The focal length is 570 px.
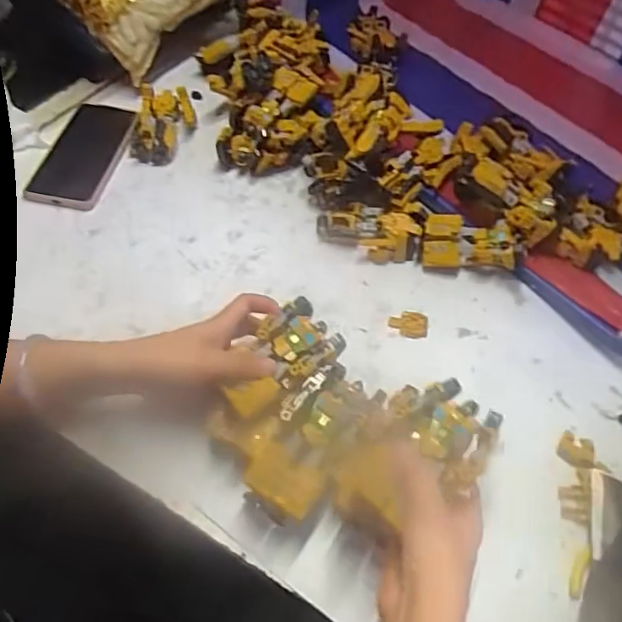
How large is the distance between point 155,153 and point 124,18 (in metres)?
0.149

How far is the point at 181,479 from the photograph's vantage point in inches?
17.84

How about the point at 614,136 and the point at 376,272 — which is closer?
the point at 376,272

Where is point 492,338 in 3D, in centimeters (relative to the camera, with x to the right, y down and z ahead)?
(17.7, 2.7, 55.5)

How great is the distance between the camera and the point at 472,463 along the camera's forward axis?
381mm

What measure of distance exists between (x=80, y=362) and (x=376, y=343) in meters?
0.266

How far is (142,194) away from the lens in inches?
24.15

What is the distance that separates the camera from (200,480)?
453mm

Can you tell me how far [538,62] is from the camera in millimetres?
829

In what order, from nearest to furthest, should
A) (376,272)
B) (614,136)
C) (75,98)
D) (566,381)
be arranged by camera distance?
(566,381), (376,272), (75,98), (614,136)

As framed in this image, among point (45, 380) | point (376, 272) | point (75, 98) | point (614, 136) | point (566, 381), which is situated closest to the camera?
point (45, 380)

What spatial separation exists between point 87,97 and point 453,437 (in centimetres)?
57.8

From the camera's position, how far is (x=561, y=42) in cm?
82.2

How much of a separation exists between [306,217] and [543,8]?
0.516 metres

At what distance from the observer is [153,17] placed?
0.637 metres

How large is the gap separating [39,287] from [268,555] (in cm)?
32.2

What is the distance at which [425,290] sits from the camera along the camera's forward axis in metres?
0.590

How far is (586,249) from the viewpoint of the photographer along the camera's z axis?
0.571 meters

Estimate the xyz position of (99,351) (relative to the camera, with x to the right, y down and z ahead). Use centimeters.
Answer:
(-15.9, 3.0, 42.7)

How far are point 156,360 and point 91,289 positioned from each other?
15.9 cm

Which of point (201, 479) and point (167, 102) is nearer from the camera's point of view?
point (201, 479)

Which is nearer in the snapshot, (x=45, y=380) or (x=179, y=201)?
(x=45, y=380)

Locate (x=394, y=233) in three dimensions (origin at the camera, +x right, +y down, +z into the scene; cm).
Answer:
(8.7, -8.2, 59.6)
